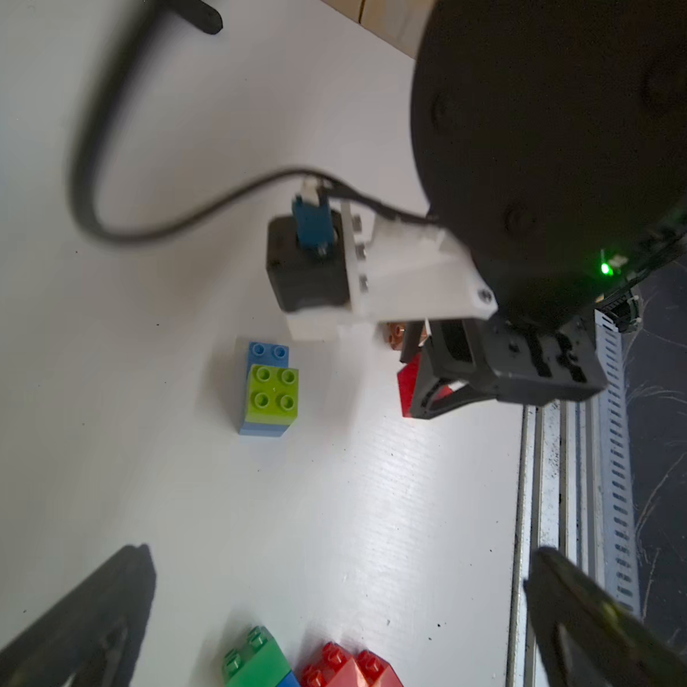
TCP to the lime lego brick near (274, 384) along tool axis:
16.7 cm.
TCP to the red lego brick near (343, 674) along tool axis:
5.9 cm.
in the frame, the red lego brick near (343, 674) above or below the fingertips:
Below.
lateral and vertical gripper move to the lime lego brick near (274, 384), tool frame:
4.6 cm left, 5.6 cm down.
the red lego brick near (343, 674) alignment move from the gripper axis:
0.2 cm right, 17.5 cm down.
